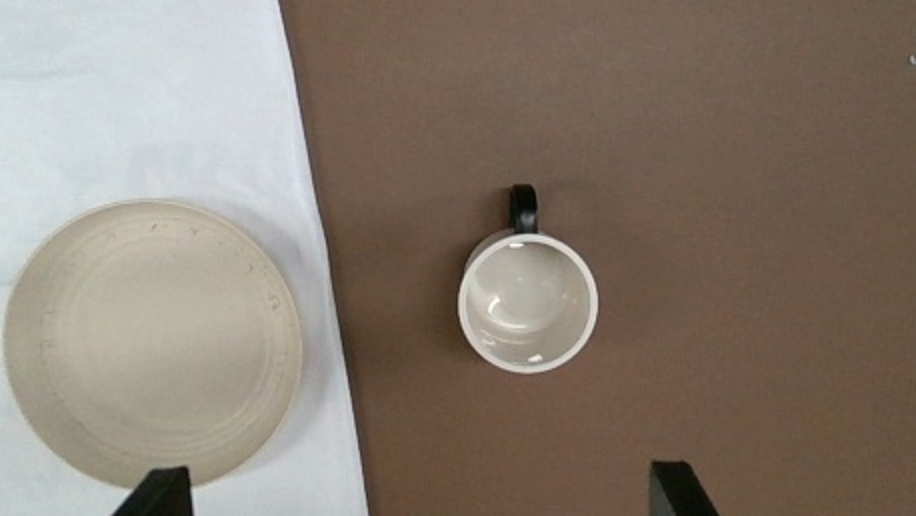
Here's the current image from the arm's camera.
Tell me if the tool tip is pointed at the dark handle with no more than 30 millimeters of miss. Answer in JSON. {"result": false}
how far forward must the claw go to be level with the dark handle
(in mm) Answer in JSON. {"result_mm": 408}
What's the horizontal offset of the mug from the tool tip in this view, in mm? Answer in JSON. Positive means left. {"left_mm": -59}
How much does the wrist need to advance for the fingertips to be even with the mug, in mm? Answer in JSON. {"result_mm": 437}
